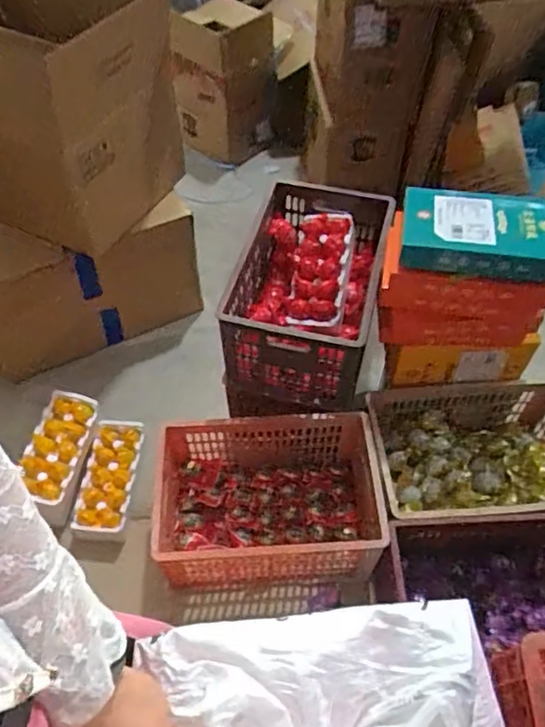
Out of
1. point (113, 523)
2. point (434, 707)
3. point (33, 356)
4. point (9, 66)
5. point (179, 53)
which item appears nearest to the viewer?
point (434, 707)

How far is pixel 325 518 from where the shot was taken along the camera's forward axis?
4.454ft

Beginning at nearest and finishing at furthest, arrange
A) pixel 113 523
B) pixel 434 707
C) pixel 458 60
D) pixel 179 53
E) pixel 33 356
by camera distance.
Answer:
pixel 434 707
pixel 113 523
pixel 458 60
pixel 33 356
pixel 179 53

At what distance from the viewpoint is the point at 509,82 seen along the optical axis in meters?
2.200

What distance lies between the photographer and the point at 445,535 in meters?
1.287

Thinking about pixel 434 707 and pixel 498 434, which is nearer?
pixel 434 707

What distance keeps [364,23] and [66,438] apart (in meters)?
1.285

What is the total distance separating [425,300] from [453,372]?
0.231m

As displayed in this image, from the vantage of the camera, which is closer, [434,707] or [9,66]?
[434,707]

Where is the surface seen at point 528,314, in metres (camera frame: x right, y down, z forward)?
(0.495, -0.094, 1.105)

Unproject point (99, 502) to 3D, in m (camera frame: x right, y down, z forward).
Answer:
(-0.415, 0.333, 1.368)

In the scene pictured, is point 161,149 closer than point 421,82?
Yes

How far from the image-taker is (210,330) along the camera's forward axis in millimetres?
1766

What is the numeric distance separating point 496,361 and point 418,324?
7.97 inches

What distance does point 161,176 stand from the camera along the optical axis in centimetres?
138.8

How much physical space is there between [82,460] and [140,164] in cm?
71.1

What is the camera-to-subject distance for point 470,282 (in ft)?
3.546

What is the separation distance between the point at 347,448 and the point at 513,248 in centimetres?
61.4

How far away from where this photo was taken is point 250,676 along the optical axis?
53.2cm

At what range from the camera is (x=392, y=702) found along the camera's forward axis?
53.1 centimetres

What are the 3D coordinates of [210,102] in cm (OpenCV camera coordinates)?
(-23.0, -97.2, 213.0)

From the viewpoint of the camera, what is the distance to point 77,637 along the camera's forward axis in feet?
1.336

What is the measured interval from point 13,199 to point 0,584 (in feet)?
4.225
